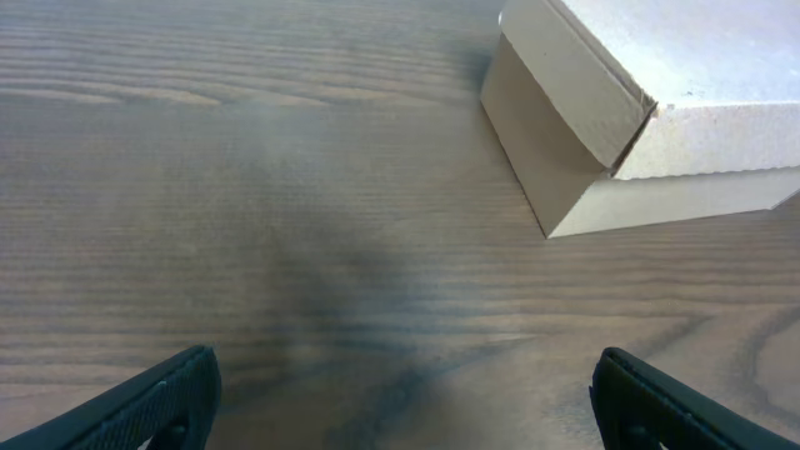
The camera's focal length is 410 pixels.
- what's the forward distance to the box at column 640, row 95 from the fingertips along the gripper's pointing direction
Measure in millimetres. Use a full sentence.
- Looking down the gripper's axis, the fingertips are behind the box by 107 mm.
- Across and up/down, how far is the box from where the TCP is pointing, in millimetres? Use a full sentence.
- The horizontal and vertical correction to target the box is 101 mm right and 46 mm up.
